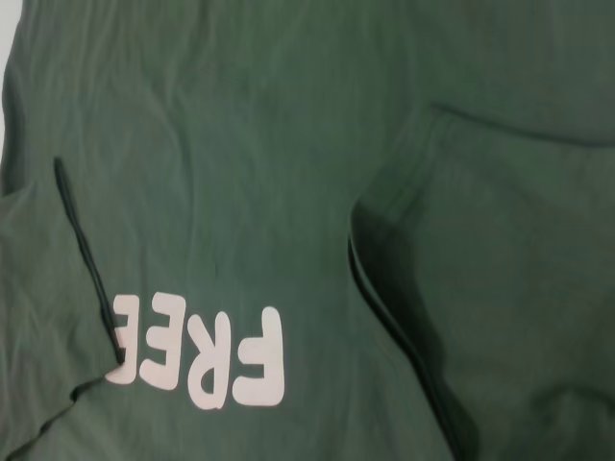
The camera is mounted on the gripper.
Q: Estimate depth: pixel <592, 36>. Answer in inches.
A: 8.0 in
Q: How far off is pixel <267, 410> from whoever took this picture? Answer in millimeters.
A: 274 mm
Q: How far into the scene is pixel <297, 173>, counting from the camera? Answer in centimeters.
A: 28.2 cm
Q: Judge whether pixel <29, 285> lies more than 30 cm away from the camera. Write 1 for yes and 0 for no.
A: 1
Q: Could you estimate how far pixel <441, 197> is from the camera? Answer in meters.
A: 0.229 m
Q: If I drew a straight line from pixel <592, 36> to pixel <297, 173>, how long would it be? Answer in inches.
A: 5.4 in
